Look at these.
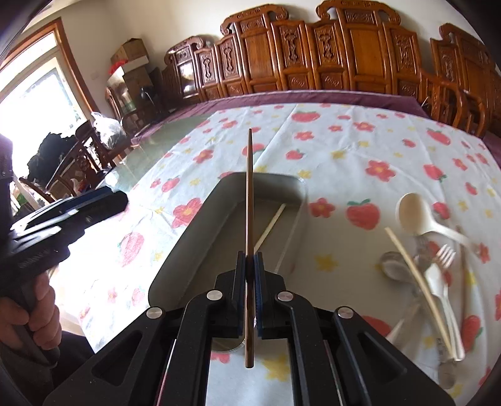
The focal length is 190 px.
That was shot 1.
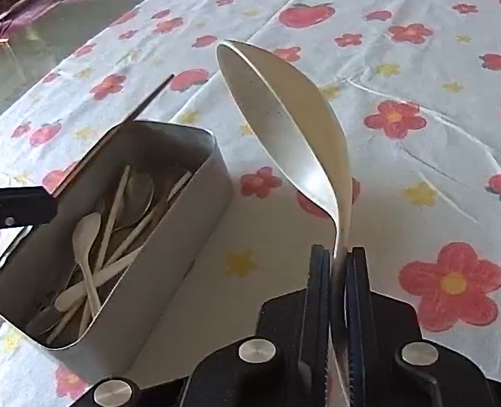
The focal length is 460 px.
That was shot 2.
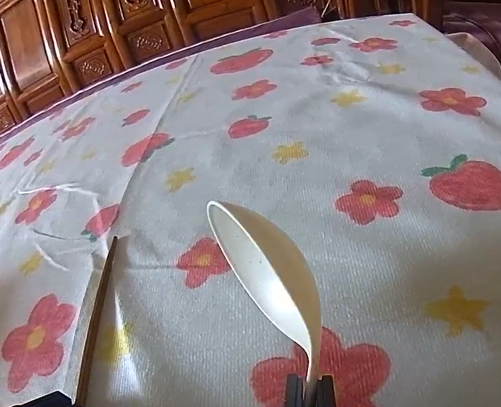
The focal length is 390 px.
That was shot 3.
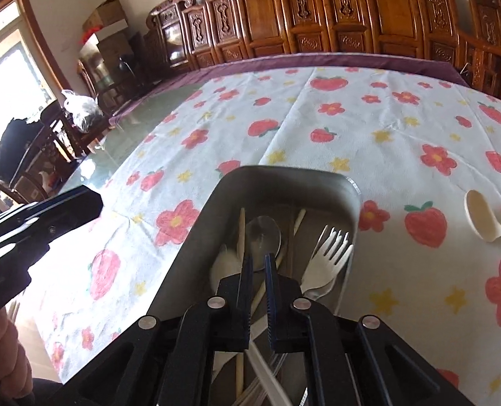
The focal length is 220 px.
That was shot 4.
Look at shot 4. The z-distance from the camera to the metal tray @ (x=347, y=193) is 16.0 centimeters.
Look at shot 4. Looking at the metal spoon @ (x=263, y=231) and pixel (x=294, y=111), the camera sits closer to the metal spoon @ (x=263, y=231).
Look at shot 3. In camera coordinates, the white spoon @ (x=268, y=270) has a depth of 13.2 centimeters.
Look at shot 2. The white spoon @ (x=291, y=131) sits 13.9 centimeters from the camera.
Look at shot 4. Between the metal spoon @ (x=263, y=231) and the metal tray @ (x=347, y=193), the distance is 8.0 centimeters.
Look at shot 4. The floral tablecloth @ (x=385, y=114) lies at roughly 27.4 centimeters from the camera.
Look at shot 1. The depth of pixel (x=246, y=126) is 50.2 centimeters.
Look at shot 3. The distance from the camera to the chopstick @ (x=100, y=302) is 20.8 centimeters.
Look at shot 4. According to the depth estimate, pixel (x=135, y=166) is 39.7 centimeters from the camera.
